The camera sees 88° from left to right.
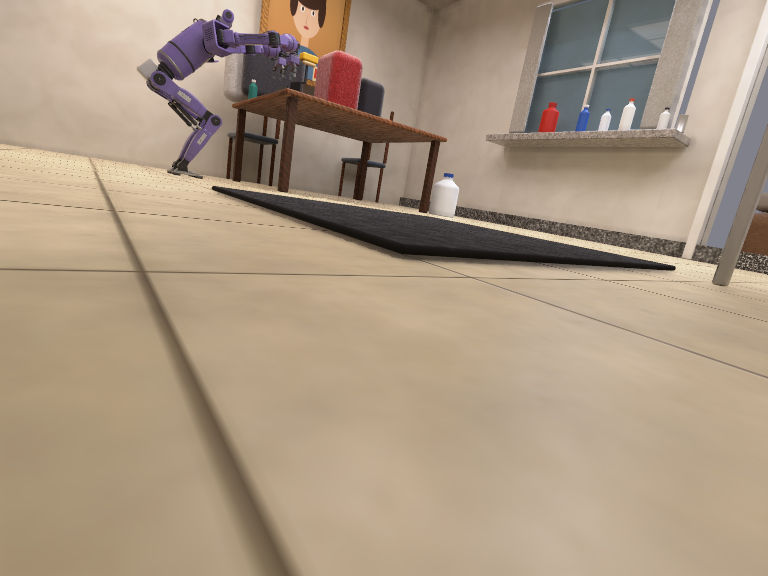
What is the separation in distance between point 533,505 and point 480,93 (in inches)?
223.07

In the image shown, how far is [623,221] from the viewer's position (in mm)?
3728

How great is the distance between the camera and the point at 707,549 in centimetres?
13.1

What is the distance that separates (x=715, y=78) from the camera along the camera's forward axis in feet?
10.440

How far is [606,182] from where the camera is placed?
384.8 cm

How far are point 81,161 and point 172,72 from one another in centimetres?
87.7

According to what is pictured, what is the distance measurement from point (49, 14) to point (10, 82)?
2.265ft

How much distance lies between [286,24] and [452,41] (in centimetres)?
226.9

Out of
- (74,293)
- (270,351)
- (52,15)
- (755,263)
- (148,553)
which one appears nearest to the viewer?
(148,553)

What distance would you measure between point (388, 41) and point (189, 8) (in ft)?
8.224

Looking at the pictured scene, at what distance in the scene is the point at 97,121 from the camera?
3905 millimetres

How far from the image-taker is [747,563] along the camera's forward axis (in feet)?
0.421

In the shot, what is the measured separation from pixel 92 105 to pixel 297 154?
2130 mm

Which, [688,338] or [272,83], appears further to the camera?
[272,83]

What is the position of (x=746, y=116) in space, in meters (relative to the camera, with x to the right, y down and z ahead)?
(2.784, -1.317, 3.071)

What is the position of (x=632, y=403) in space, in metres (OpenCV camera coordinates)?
(0.148, 0.069, 0.238)

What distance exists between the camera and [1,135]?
3.552 m

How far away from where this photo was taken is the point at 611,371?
0.287 meters

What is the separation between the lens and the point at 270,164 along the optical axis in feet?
14.809

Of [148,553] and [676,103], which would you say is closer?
[148,553]

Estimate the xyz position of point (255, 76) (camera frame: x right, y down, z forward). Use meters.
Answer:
(-1.290, -2.124, 4.016)

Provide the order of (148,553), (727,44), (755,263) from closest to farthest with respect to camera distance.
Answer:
(148,553)
(755,263)
(727,44)

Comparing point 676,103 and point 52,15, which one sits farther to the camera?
point 52,15
